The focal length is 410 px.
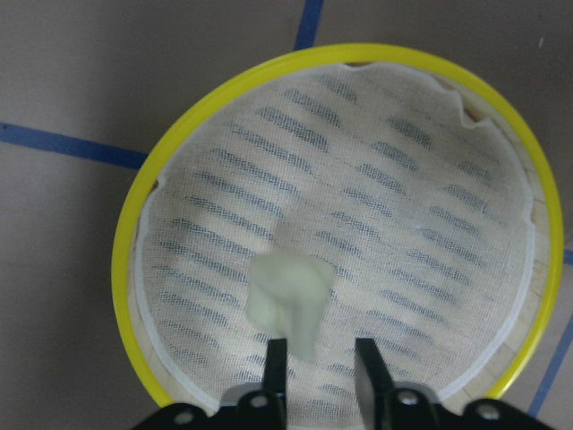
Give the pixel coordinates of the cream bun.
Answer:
(288,291)

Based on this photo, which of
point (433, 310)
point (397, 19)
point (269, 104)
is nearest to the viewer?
point (269, 104)

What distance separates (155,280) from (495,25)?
0.233 m

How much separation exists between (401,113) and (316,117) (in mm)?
43

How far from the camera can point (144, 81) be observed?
218 mm

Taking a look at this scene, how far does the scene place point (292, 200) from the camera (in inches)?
8.74

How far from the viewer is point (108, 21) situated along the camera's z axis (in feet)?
0.683

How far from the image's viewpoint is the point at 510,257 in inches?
9.14

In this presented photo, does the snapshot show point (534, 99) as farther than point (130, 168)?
Yes

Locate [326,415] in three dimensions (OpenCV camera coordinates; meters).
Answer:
(0.021, 0.116, 0.239)

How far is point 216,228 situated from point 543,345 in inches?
10.00

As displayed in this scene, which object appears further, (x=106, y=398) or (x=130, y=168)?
(x=106, y=398)

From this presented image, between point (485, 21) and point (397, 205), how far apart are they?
4.57 inches

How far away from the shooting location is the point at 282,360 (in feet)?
0.460

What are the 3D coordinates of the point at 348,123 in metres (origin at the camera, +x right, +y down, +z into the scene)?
(0.029, -0.046, 0.208)

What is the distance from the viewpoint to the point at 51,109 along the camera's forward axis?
215 mm

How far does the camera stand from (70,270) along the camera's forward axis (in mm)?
239

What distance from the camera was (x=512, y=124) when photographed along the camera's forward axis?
204mm
